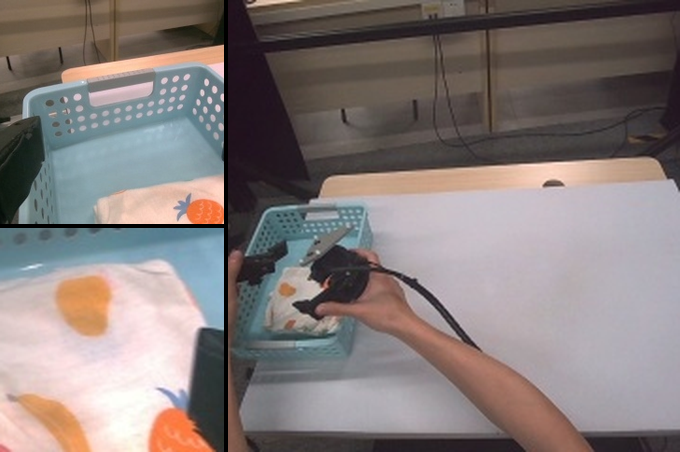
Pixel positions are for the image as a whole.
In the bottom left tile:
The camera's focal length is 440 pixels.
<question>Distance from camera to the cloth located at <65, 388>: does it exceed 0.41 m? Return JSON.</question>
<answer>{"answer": false}</answer>
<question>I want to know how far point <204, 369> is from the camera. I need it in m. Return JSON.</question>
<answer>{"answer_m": 0.099}</answer>
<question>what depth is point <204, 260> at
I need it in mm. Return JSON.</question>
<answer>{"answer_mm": 281}</answer>
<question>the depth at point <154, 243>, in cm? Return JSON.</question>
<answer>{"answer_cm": 28.1}</answer>
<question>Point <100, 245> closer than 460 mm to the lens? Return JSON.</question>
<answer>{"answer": true}</answer>
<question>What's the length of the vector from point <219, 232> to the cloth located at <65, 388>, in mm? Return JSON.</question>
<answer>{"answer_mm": 165}</answer>
